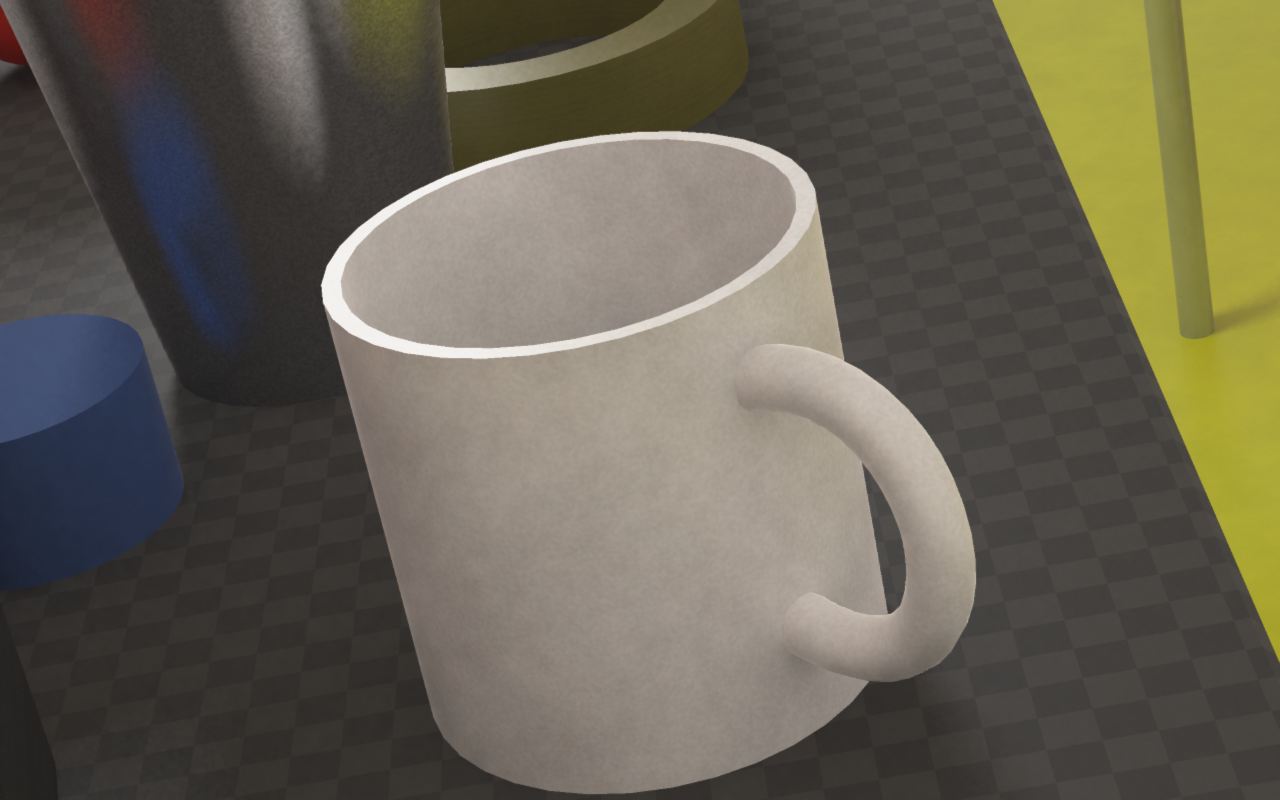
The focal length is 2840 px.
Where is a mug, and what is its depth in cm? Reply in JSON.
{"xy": [636, 464], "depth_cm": 41.3}
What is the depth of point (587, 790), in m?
0.441
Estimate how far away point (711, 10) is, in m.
0.671
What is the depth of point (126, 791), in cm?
46.6
